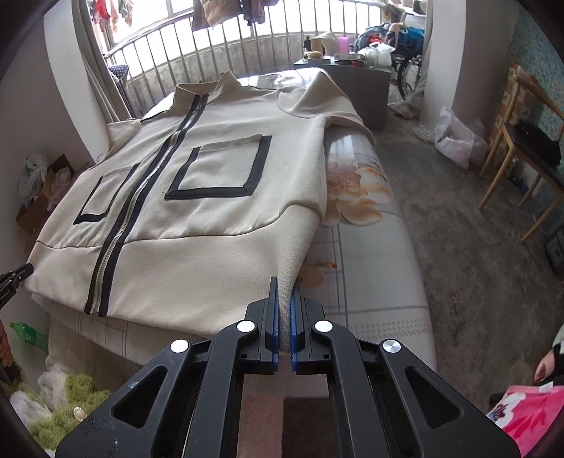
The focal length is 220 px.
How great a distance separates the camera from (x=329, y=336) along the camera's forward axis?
74mm

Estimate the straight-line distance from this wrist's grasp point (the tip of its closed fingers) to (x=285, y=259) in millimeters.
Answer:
20

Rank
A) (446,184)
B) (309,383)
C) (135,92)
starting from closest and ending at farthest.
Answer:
(309,383) → (446,184) → (135,92)

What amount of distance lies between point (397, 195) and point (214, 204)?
84.2 cm

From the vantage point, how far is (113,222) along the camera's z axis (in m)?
0.215

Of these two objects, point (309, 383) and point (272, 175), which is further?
point (272, 175)

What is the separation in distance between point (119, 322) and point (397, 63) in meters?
1.935

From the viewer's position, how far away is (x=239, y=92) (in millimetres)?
407

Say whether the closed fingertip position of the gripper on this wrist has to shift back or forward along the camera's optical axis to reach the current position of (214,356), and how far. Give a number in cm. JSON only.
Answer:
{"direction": "back", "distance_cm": 6.7}

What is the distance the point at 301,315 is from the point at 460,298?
790mm

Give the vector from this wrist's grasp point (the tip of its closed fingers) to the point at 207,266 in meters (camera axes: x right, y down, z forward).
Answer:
(-0.065, -0.009, 0.034)

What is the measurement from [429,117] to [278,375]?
1.596 m

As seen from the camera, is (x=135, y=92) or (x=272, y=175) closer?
(x=272, y=175)

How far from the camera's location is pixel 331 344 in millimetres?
71

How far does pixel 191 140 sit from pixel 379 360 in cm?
36.8

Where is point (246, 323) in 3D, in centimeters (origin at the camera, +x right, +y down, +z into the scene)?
(-1.6, 3.7, 8.2)

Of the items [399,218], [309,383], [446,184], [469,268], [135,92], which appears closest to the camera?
[309,383]

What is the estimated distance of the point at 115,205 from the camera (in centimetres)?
23.4

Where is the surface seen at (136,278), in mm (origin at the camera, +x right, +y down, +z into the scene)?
(-141, 44, 164)

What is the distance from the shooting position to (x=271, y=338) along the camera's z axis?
0.078m

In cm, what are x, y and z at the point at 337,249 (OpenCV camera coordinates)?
(4.3, 1.5, 18.3)

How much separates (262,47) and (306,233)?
2273 millimetres

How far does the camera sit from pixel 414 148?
1.038 metres

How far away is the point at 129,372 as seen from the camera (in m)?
0.125

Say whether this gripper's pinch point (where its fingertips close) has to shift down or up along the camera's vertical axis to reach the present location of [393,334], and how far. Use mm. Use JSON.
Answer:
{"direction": "down", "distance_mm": 40}

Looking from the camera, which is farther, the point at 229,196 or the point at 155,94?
the point at 155,94

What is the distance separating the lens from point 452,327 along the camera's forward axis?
509 mm
